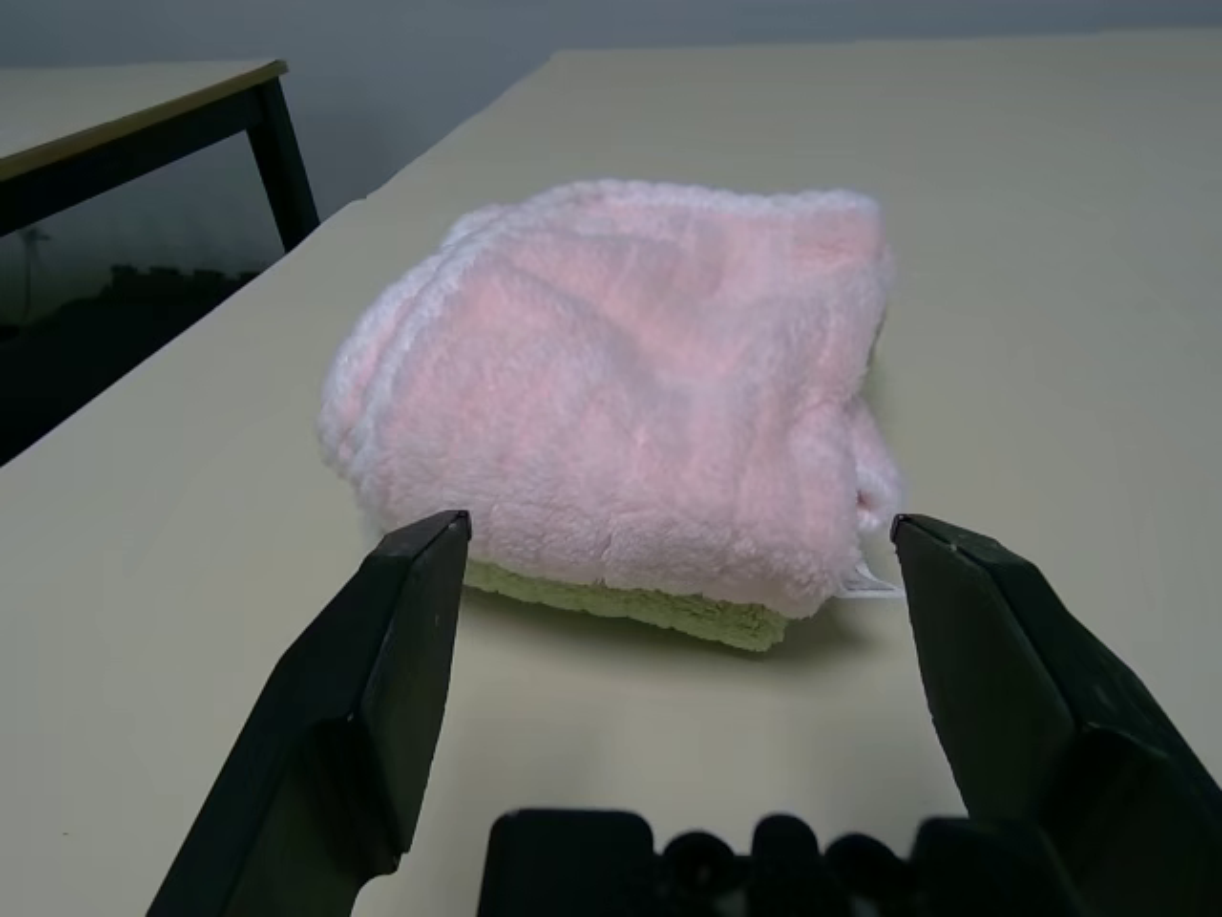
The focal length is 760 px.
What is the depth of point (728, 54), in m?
0.889
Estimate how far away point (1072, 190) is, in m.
0.462
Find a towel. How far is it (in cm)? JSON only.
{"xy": [631, 383], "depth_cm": 17.4}
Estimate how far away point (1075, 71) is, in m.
0.699
